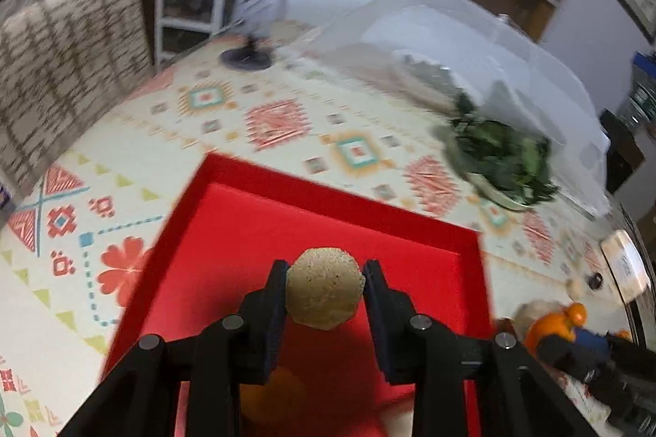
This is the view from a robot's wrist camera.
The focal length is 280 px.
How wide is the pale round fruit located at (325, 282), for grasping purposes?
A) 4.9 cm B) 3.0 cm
B
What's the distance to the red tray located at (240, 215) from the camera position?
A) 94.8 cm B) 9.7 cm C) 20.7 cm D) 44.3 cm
C
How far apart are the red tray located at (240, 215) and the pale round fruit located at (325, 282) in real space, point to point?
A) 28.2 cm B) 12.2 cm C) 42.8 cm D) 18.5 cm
B
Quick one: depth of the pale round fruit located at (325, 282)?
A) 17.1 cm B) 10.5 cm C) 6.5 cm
B
